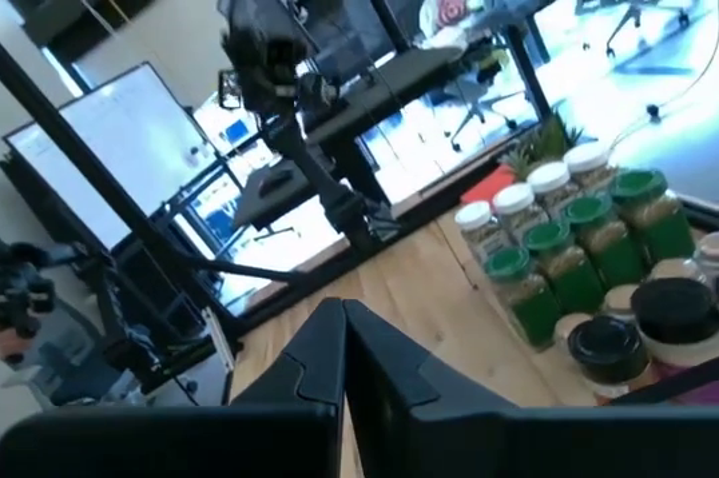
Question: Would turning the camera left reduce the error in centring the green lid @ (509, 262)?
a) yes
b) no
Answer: b

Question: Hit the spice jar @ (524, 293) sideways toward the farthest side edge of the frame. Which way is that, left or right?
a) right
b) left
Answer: b

